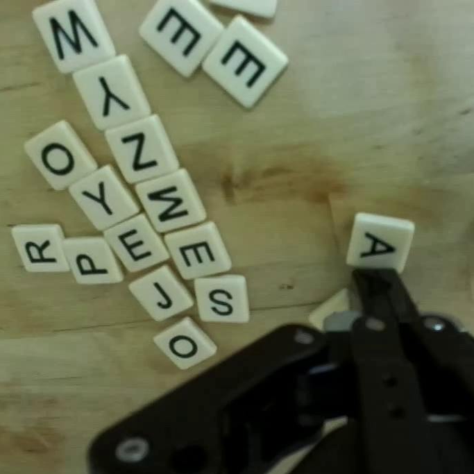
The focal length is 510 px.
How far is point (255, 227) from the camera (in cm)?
17.4
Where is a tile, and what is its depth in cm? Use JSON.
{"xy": [379, 239], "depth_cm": 16.6}
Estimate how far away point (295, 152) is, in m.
0.159
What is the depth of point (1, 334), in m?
0.219
